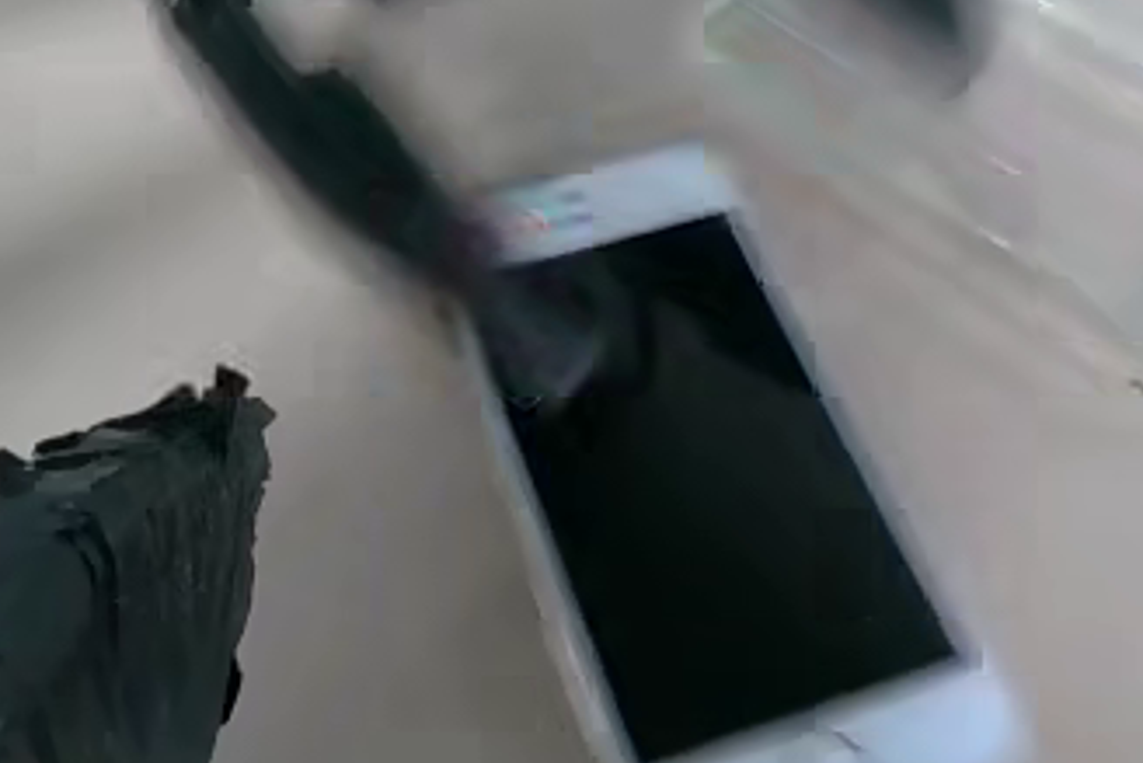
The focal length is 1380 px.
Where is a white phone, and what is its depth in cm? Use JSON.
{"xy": [782, 698], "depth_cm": 19.3}
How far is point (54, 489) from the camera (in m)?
0.079
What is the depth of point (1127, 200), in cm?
24.3
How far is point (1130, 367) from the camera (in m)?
0.224
